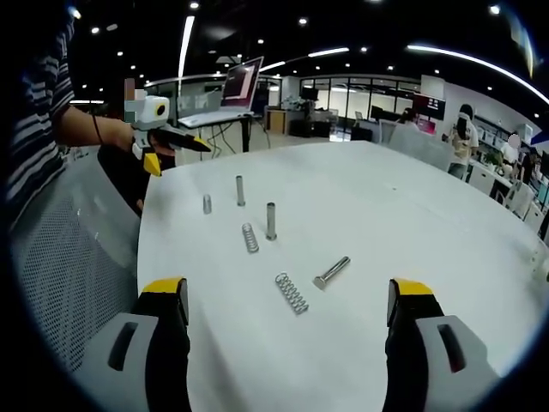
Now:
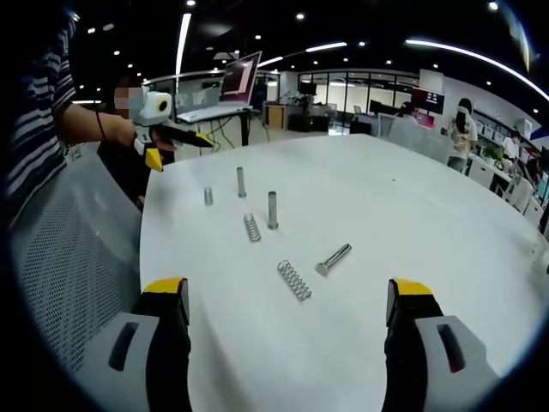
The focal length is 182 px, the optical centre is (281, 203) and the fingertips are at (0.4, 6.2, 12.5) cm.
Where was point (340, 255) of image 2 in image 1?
[339, 268]
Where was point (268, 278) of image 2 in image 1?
[265, 291]
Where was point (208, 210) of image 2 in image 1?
[207, 218]
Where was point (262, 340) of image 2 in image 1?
[259, 350]
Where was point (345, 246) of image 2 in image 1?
[343, 259]
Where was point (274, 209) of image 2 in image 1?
[273, 220]
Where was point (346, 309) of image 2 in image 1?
[344, 322]
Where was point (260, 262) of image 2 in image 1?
[257, 274]
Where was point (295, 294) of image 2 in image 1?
[292, 308]
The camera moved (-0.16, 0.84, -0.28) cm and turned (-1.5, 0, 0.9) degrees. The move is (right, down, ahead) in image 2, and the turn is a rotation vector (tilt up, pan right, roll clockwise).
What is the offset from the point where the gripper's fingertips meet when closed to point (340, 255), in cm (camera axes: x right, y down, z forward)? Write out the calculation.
Match in image 1: (339, 268)
Lens distortion: small
Corrected for the turn = (339, 268) rotated by (1.5, 0, -0.9) degrees = (339, 262)
Parallax in y = 262 - 255 = 7 px, too small to triangulate
Depth ≈ 22.0 cm
Right of the camera ≈ 7.7 cm
Down from the camera ≈ 6.7 cm
Offset = (right, down, depth) - fingertips = (7.7, 6.7, 22.0) - (0.4, 6.2, 12.5) = (7.3, 0.5, 9.5) cm
Is that point where the fingertips would close? no
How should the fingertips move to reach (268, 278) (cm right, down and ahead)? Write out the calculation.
Match in image 1: (265, 291)
Lens distortion: small
Corrected for the turn = (265, 291) rotated by (1.5, 0, -0.9) degrees = (267, 285)
Parallax in y = 285 - 278 = 7 px, too small to triangulate
Depth ≈ 19.7 cm
Right of the camera ≈ -1.5 cm
Down from the camera ≈ 8.6 cm
Offset = (right, down, depth) - fingertips = (-1.5, 8.6, 19.7) - (0.4, 6.2, 12.5) = (-1.9, 2.4, 7.2) cm
Is that point where the fingertips would close? no
